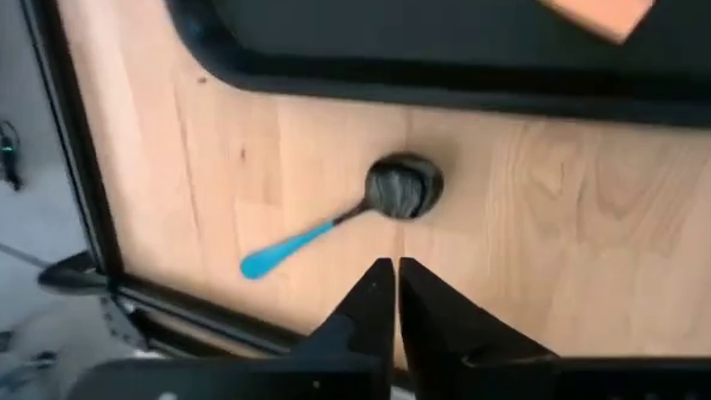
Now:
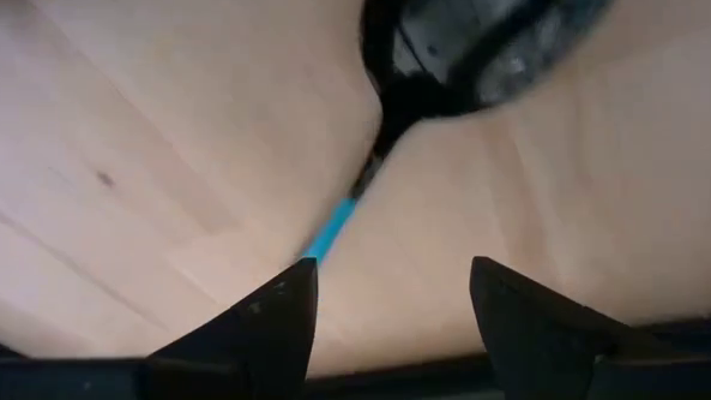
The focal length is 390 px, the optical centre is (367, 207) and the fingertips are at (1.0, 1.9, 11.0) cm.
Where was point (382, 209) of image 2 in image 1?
[342, 236]
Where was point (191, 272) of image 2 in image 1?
[241, 216]
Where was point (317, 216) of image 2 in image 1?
[314, 222]
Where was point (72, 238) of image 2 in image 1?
[203, 168]
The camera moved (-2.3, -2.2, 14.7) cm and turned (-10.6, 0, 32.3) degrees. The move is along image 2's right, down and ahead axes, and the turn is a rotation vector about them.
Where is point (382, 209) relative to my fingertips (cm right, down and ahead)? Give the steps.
In image 1: (342, 236)
Lens distortion: small
Corrected for the turn = (342, 236) rotated by (10.6, 0, -32.3) degrees = (342, 176)
Shift in x = 342 - 382 = -40 px
Pixels from centre = 342 - 367 = -25 px
Depth = (focal length * move right - pixels from centre * move ahead) / shift = (390 * (-2.3) - (-25) * 14.7) / (-40) = (-897 - (-367.5)) / (-40) = -529.5 / (-40) = 13.2 cm
Right of the camera = (x - centre x) * depth / focal length = (382 - 367) * 13.2 / 390 = 0.5 cm
Down from the camera = (y - centre y) * depth / focal length = (209 - 207) * 13.2 / 390 = 0.1 cm
Offset = (right, down, depth) - fingertips = (0.5, 0.1, 13.2) - (1.0, 1.9, 11.0) = (-0.5, -1.8, 2.2) cm
Is that point where the fingertips would close? no
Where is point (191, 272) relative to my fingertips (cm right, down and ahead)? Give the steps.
In image 1: (241, 216)
Lens distortion: small
Corrected for the turn = (241, 216) rotated by (10.6, 0, -32.3) degrees = (246, 213)
Shift in y = 213 - 272 = -59 px
Pixels from centre = 213 - 207 = 6 px
Depth = (focal length * move down - pixels from centre * move ahead) / shift = (390 * (-2.2) - 6 * 14.7) / (-59) = (-858 - 88.2) / (-59) = -946.2 / (-59) = 16.0 cm
Right of the camera = (x - centre x) * depth / focal length = (191 - 367) * 16.0 / 390 = -7.2 cm
Down from the camera = (y - centre y) * depth / focal length = (272 - 207) * 16.0 / 390 = 2.7 cm
Offset = (right, down, depth) - fingertips = (-7.2, 2.7, 16.0) - (1.0, 1.9, 11.0) = (-8.2, 0.8, 5.0) cm
Is that point where the fingertips would close? no
